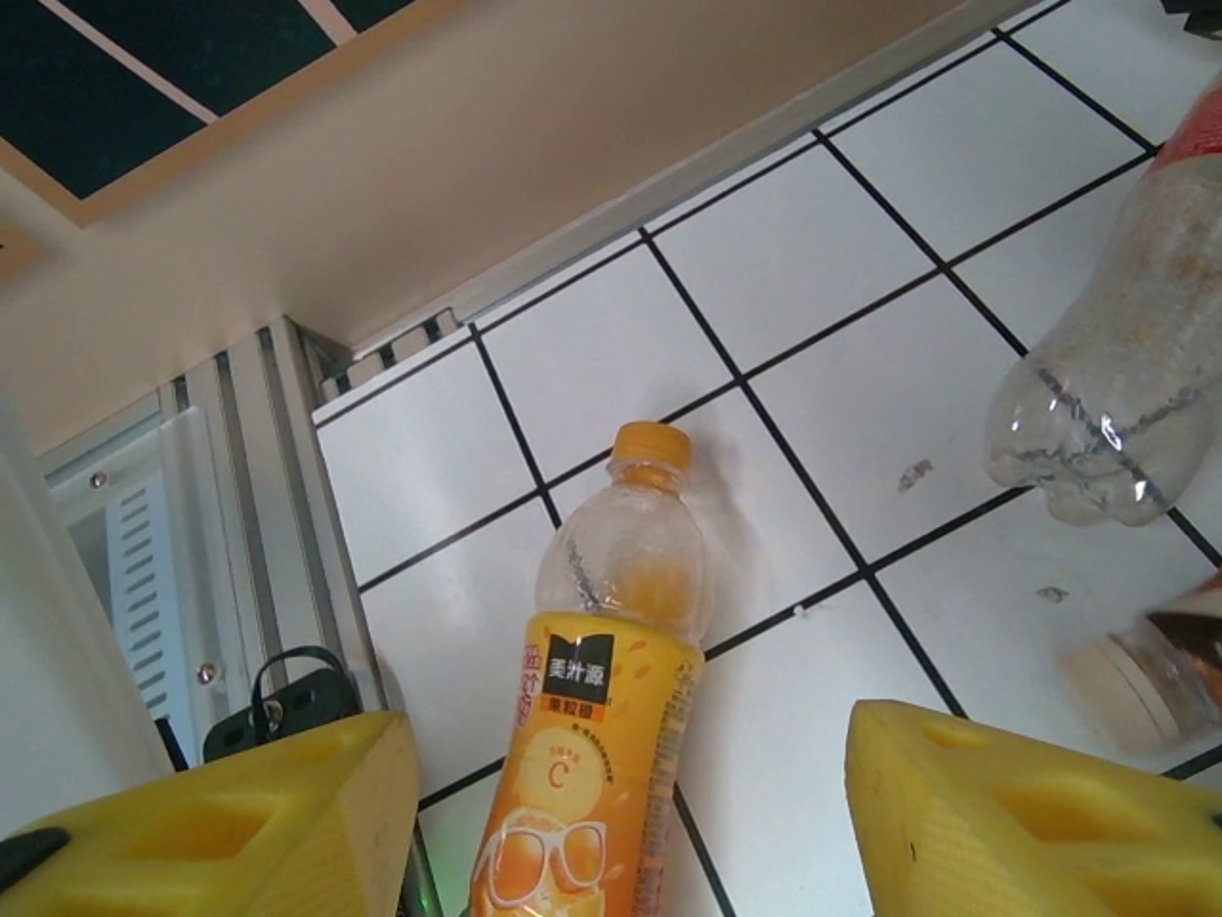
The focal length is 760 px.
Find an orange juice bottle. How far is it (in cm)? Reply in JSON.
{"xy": [613, 660], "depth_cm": 23.4}
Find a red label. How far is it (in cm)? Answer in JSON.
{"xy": [1180, 144], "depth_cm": 25.1}
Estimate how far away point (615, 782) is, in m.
0.224
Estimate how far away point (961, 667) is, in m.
0.260
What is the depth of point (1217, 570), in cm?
24.9
